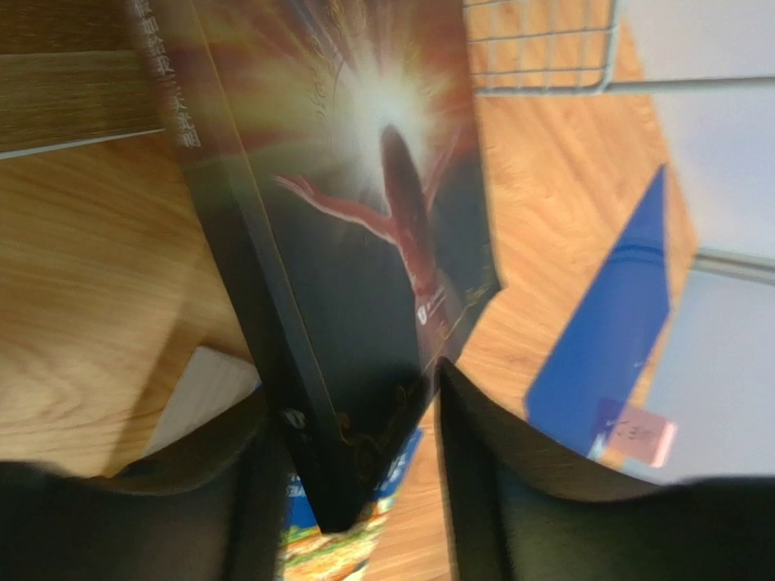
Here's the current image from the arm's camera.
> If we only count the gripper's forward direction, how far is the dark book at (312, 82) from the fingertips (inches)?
0.5
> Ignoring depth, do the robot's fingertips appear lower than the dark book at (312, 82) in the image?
yes
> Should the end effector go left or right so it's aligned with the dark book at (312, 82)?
left
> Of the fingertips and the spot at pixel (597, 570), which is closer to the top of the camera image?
the fingertips
